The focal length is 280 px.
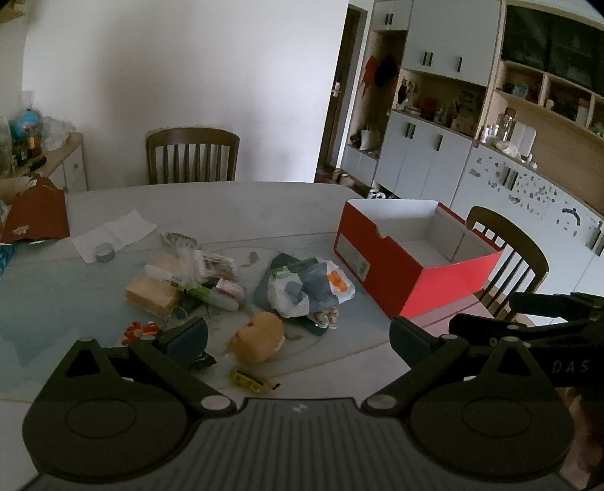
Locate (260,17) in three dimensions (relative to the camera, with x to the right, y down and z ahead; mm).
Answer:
(-187, -1121, 1004)

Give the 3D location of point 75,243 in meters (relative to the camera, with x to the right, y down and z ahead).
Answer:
(-0.443, -0.015, 0.430)

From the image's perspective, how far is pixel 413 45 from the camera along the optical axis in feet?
6.536

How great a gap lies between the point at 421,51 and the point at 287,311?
2738 millimetres

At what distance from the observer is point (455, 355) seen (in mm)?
78

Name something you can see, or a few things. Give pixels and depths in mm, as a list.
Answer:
- table (264, 201): 698 mm
- yellow block (152, 293): 351 mm

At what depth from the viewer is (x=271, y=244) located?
0.544 meters

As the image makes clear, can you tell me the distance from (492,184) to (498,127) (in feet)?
1.781

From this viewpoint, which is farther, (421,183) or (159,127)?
(421,183)

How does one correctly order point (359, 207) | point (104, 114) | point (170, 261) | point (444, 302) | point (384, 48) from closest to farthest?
point (170, 261) < point (444, 302) < point (359, 207) < point (104, 114) < point (384, 48)

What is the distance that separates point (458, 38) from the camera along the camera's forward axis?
1.555m

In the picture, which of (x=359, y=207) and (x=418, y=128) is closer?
(x=359, y=207)

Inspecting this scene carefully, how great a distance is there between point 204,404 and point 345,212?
47.5 cm

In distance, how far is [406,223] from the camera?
0.608 metres

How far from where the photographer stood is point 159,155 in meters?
1.199

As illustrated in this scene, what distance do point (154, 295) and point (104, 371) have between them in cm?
32.1

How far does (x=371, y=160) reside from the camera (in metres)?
2.885

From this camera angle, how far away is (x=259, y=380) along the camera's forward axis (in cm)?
28.2
